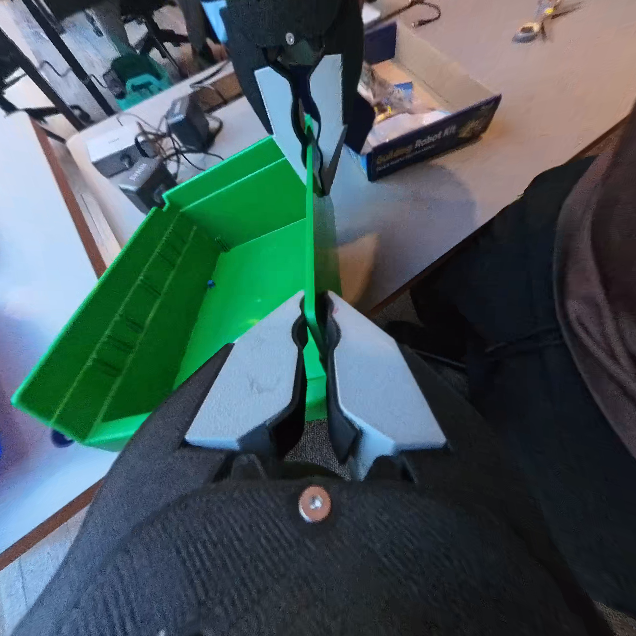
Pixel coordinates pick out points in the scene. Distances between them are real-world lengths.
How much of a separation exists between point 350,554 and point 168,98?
88.3cm

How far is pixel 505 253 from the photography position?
34.4 centimetres

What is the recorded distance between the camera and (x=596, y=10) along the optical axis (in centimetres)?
58.4

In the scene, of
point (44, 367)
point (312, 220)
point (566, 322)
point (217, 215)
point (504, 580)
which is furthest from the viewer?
point (217, 215)

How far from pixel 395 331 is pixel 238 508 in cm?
98.5

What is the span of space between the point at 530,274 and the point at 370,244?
19.9 centimetres

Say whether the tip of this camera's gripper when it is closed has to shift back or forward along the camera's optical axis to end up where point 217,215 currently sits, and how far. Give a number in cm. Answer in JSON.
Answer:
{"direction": "forward", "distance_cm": 19.9}

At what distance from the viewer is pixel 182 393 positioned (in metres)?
0.08

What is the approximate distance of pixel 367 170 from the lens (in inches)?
16.81

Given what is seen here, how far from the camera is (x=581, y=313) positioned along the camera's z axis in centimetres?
23.6

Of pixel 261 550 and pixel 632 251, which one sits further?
pixel 632 251

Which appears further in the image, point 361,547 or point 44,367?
point 44,367

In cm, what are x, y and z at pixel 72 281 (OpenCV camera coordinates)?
(-30.9, -4.6, 33.5)

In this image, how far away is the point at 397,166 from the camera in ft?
1.45

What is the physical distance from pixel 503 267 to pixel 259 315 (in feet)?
1.02

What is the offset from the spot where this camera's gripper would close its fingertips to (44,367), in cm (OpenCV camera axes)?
(-18.7, 4.9, 3.0)

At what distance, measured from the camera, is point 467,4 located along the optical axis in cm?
65.9

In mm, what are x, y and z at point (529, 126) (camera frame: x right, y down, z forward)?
(369, -334, 465)

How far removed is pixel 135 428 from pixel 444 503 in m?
0.19

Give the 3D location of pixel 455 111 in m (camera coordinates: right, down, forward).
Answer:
(0.254, -0.382, 0.493)

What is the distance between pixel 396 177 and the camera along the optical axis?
1.478 ft

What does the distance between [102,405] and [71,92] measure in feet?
10.17

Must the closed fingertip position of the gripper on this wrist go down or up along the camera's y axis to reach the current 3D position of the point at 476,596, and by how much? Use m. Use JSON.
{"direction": "down", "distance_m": 0.056}

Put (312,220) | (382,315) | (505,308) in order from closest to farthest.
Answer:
(312,220) < (505,308) < (382,315)

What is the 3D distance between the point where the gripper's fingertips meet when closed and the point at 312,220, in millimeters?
44

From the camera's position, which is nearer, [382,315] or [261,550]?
[261,550]

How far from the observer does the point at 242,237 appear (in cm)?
37.7
